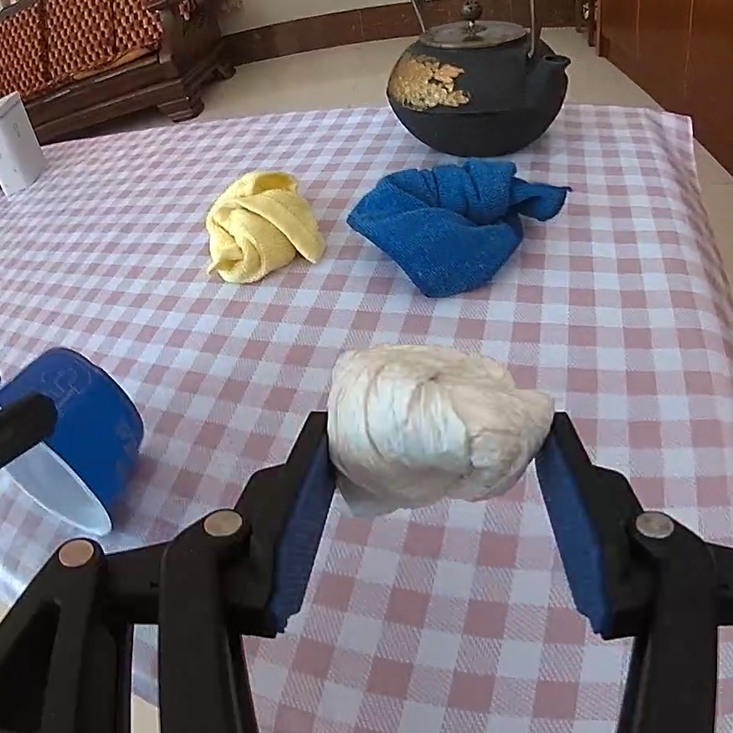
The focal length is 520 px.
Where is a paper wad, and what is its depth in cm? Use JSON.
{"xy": [434, 435], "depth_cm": 10.0}
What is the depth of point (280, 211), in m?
0.312
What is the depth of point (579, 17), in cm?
225.2
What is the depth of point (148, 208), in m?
0.425
